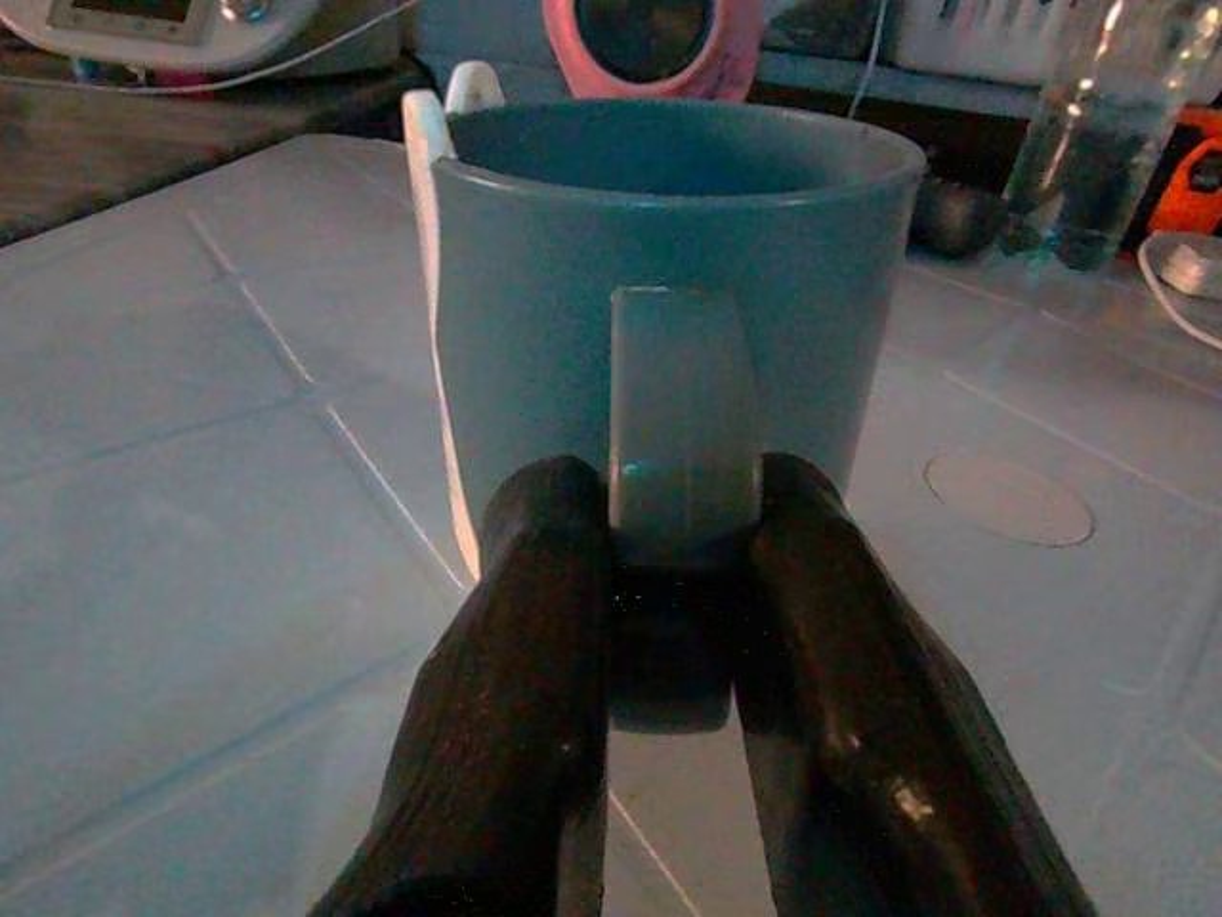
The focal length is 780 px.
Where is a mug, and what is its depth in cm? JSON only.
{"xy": [659, 276], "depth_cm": 9.0}
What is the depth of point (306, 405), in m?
0.224
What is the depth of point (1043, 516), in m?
0.207
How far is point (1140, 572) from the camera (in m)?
0.191
